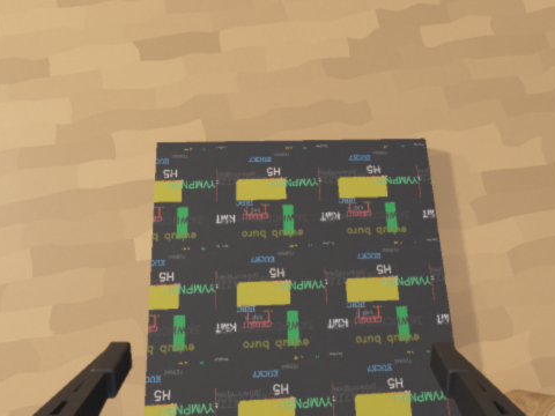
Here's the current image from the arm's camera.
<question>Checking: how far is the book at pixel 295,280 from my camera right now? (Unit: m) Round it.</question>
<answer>Estimated at 0.25 meters.</answer>
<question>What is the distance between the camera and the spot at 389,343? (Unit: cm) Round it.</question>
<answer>Somewhere near 24 centimeters.</answer>
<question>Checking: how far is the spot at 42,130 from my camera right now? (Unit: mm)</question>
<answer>The depth is 286 millimeters.</answer>
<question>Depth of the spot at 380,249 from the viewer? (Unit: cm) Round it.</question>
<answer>Close to 26 centimeters.</answer>
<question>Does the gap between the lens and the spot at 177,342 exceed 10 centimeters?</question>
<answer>yes</answer>
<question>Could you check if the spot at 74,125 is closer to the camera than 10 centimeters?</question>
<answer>no</answer>
